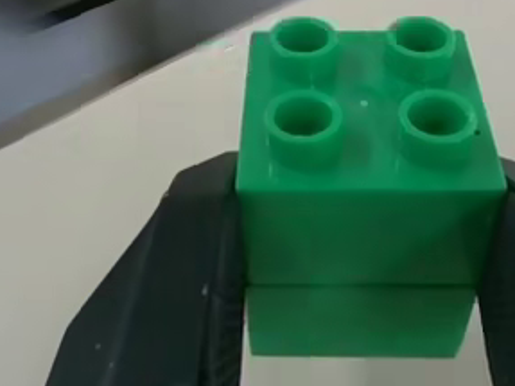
**Question:** What's the green cube's width, in cm? Digits only.
**Answer:** 3.1

**Question:** Tell me the distance from the camera to the green cube. In cm, please. Digits only.
**Answer:** 8.3

**Question:** Check the length of the green cube. In cm, please. Digits only.
**Answer:** 4.7

